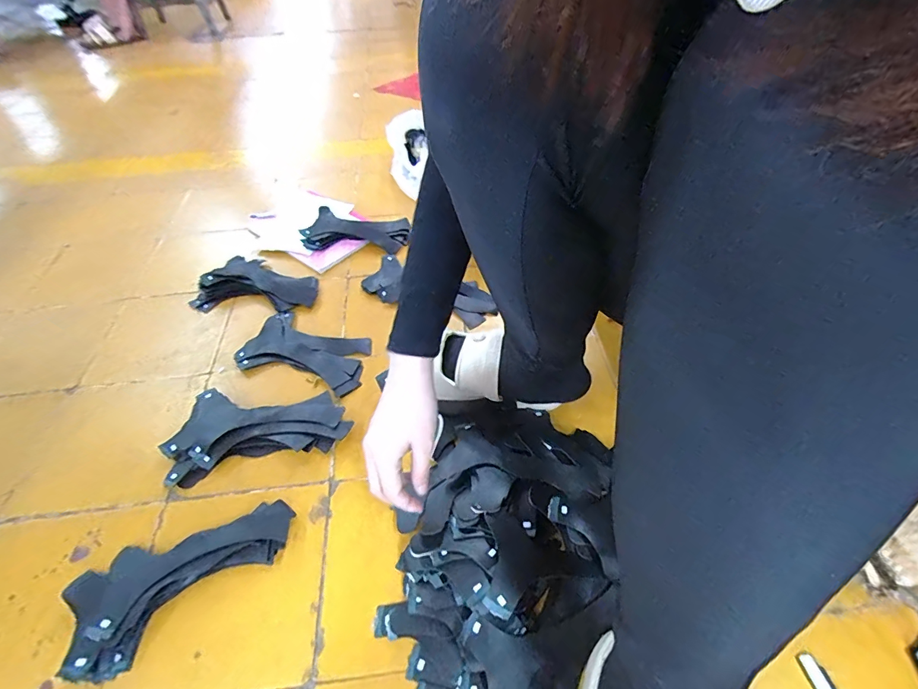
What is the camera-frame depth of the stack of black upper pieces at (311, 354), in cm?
67.0
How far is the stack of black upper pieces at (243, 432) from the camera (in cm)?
56.7
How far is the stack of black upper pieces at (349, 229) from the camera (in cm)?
85.5
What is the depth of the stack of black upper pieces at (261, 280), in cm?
75.8
